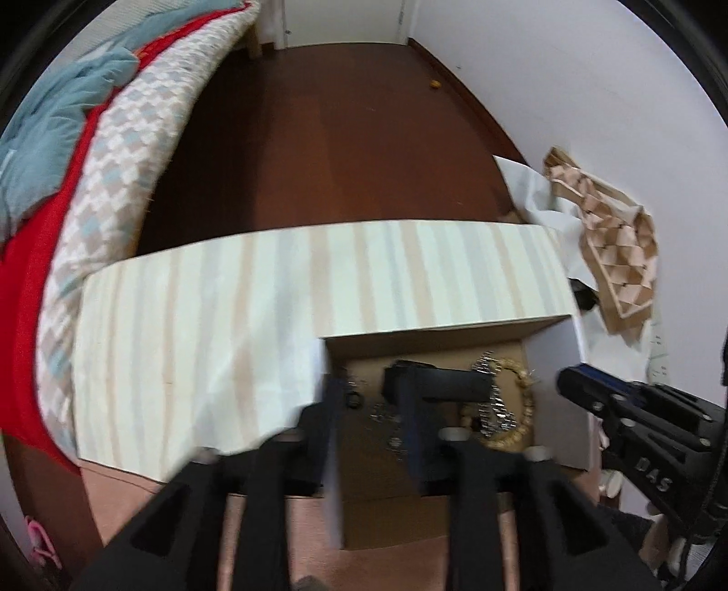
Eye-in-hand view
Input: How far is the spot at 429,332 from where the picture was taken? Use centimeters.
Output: about 15.2 centimeters
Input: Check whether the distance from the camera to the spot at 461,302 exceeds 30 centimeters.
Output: no
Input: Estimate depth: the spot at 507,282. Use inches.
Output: about 9.5 inches
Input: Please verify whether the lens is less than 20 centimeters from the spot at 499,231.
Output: no
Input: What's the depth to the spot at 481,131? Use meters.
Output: about 0.994 meters
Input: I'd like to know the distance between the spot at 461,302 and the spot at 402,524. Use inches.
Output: about 7.1 inches
